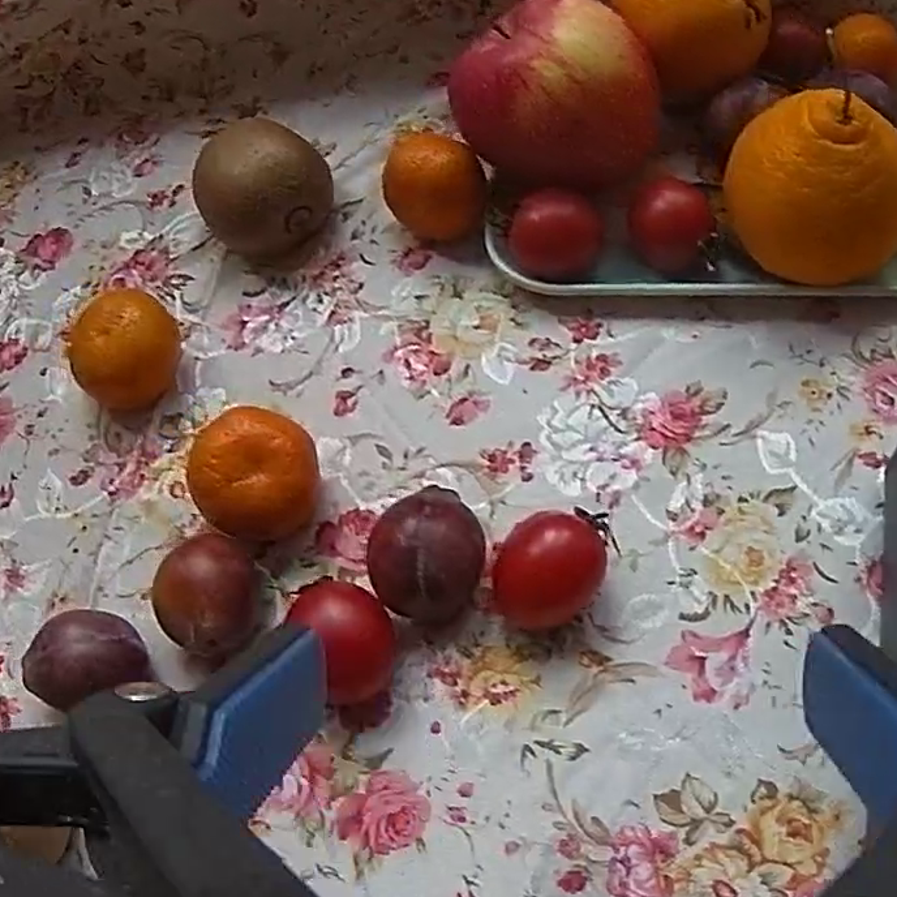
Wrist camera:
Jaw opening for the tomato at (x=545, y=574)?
1.3 inches.

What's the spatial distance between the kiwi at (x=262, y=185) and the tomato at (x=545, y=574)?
7.1 inches.

